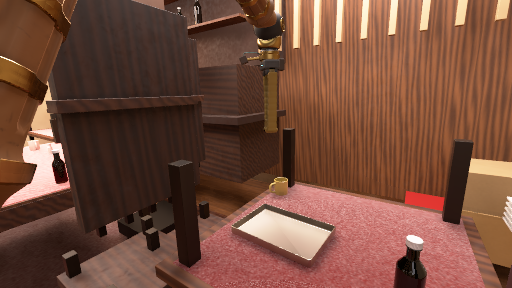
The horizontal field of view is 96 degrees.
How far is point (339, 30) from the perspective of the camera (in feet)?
7.177

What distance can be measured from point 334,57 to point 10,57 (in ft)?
8.479

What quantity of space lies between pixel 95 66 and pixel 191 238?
1.893 feet

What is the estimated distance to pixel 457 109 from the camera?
1.941m

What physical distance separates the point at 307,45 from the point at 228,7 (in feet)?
3.864

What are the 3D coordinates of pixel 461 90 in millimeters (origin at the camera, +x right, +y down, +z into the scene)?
(1679, -437, 1905)

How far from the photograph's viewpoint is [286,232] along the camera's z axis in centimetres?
86.1

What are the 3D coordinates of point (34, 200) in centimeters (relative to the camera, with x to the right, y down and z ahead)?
(-113.2, 28.9, 119.1)

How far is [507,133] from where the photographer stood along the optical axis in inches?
71.04

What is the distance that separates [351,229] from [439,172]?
1775mm

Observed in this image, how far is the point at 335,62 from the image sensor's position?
240.2 centimetres

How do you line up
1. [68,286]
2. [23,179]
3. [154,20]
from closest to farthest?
[23,179], [154,20], [68,286]

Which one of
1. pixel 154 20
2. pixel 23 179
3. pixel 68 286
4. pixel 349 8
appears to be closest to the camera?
pixel 23 179

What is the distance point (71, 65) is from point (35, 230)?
2.562 meters

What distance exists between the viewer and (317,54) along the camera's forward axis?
2.487m

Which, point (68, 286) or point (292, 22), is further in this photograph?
point (292, 22)

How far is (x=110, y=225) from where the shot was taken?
2.328 m

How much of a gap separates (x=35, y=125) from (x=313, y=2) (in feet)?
18.912

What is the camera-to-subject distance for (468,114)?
1.909m

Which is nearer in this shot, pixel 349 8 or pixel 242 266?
pixel 242 266

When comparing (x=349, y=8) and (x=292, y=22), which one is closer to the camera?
(x=349, y=8)

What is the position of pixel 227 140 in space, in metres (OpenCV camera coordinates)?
(-0.248, -0.030, 2.031)

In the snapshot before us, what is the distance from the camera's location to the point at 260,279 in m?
0.651
